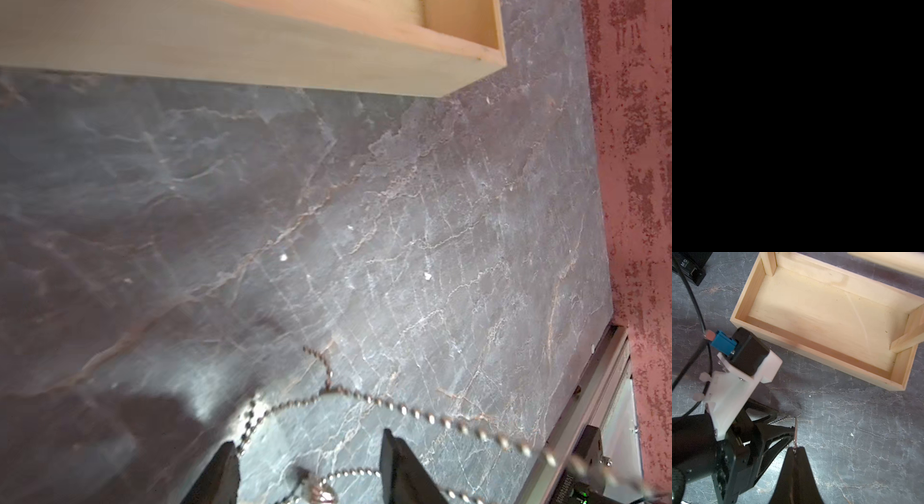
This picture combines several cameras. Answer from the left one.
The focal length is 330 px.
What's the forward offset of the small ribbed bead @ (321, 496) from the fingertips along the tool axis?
0.018 m
